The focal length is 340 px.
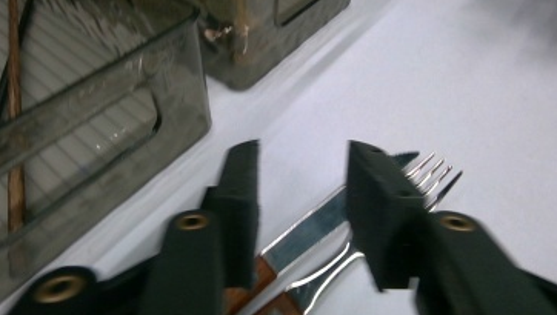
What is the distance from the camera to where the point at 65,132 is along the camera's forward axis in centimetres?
11.7

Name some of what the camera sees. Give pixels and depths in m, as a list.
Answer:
- knife [310, 223]: 0.168 m
- fork [428, 172]: 0.194 m

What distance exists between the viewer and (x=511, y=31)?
0.926ft

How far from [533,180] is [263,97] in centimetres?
16.8

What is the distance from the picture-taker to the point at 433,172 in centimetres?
19.4

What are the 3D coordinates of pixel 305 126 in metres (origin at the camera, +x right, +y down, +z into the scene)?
(0.017, -0.019, 0.207)

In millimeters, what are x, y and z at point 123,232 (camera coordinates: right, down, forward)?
(-75, 37, 162)

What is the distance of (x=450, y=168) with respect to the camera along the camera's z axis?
197 mm

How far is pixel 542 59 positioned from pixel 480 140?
0.118 m

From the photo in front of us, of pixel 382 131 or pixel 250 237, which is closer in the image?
pixel 250 237

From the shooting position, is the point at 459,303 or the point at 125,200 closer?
the point at 459,303

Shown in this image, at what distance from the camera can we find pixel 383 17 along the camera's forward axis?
0.924 ft

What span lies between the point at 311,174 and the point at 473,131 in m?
0.113

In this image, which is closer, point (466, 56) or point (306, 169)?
point (306, 169)

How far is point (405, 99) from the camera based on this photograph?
0.227 metres

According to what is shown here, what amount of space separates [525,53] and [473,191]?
0.156 metres

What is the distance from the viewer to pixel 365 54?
251mm

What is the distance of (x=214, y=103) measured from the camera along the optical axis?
0.700ft
